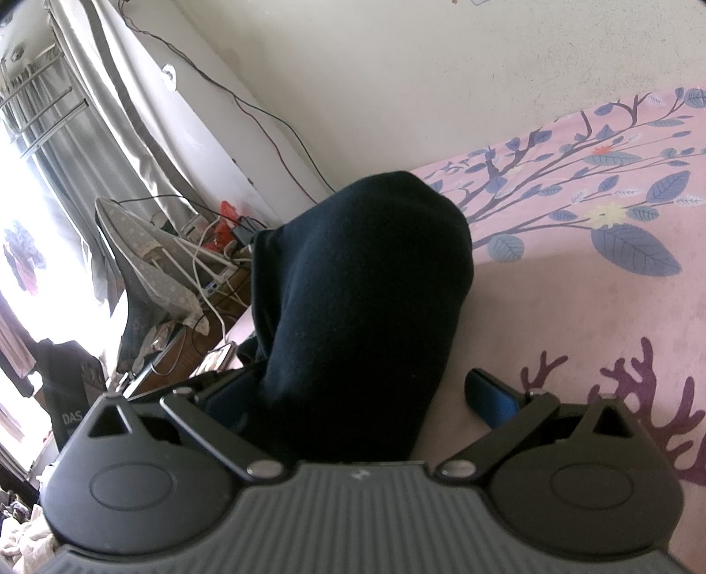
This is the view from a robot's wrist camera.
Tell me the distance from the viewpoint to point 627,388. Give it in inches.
3.8 inches.
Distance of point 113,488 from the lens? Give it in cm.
4.2 centimeters.
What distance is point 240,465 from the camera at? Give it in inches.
2.3 inches.
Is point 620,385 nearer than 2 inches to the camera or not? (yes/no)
No.
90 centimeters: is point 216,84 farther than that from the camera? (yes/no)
No.
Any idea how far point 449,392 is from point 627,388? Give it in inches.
3.4 inches.
